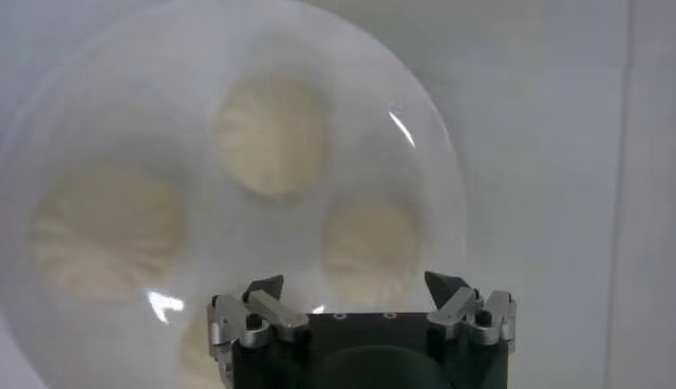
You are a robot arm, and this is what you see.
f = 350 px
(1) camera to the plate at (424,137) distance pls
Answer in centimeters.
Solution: About 27.6 cm
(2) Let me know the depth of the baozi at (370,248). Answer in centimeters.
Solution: About 27.3 cm
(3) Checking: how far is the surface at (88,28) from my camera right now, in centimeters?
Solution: About 22.8 cm
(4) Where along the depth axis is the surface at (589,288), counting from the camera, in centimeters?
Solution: About 33.5 cm
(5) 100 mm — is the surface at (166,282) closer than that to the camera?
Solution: No
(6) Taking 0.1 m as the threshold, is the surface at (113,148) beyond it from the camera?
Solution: Yes
